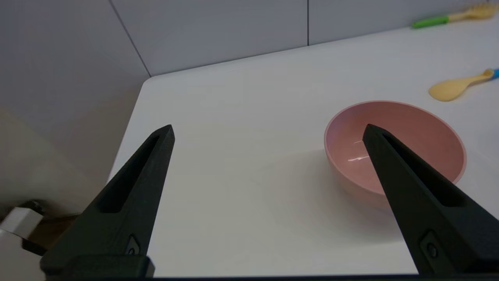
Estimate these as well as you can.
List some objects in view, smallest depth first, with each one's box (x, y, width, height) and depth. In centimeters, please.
1. pink bowl: [324, 101, 142, 107], 32.0 cm
2. yellow spoon: [429, 69, 70, 32], 42.7 cm

